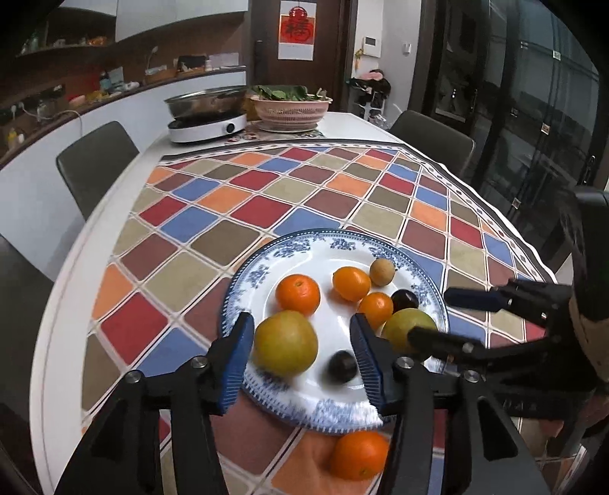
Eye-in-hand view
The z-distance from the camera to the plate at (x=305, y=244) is 26.6 centimetres.
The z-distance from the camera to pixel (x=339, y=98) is 186.5 centimetres.
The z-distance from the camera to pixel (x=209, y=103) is 47.7 centimetres.
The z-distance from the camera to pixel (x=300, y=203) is 34.4 centimetres.
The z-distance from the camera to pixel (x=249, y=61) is 138.8 centimetres.
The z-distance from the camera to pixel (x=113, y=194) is 37.2 centimetres.
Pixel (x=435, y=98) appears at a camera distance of 131.7 centimetres.
